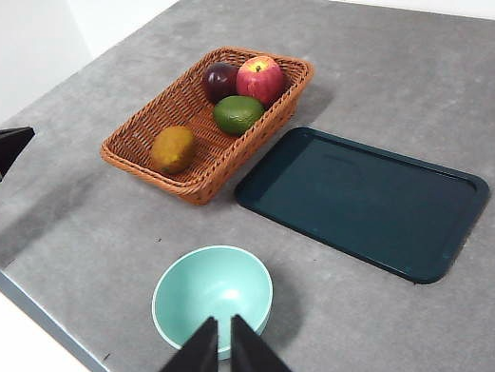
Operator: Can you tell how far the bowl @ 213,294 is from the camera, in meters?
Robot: 0.465 meters, roughly.
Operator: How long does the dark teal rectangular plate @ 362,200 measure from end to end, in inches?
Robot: Probably 10.6 inches.
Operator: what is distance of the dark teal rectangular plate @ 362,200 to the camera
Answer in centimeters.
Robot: About 51.3 centimeters from the camera.
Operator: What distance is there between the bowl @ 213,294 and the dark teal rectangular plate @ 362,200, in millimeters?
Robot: Around 212 millimeters, point to point.
